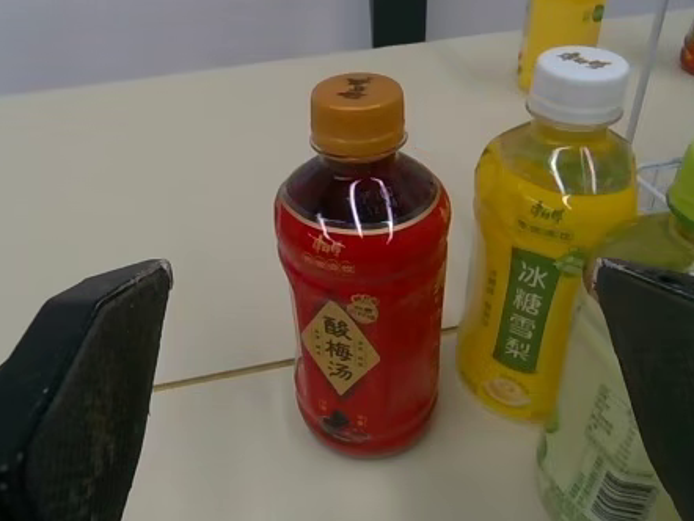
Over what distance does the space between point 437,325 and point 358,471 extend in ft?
0.248

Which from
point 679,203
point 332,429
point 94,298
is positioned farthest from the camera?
point 332,429

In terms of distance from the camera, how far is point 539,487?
248 mm

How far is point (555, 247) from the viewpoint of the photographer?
0.211 meters

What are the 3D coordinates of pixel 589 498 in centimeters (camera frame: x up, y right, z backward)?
(-8.0, 8.1, -21.3)

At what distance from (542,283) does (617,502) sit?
74mm

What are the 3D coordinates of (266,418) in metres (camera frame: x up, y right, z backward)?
(-0.072, -0.037, -0.285)

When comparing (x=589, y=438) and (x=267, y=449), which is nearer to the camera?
(x=589, y=438)

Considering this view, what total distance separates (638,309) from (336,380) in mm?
155

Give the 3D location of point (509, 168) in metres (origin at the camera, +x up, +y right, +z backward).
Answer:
(0.032, 0.057, -0.215)

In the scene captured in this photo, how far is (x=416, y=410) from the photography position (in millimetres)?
252

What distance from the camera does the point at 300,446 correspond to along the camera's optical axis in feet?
0.901

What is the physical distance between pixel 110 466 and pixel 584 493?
0.183 metres

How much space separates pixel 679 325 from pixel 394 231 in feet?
0.385

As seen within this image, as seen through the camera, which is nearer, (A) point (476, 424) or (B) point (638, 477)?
(B) point (638, 477)

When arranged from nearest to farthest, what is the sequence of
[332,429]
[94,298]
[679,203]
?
[94,298]
[679,203]
[332,429]

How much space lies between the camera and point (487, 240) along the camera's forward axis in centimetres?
23.1

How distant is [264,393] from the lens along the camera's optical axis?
296 mm

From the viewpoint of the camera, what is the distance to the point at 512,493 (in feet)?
0.837

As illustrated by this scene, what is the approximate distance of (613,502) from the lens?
0.207 m

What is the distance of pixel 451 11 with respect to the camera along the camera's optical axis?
0.786m

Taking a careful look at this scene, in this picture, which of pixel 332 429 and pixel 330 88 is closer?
pixel 330 88

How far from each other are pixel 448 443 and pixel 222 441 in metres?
0.099
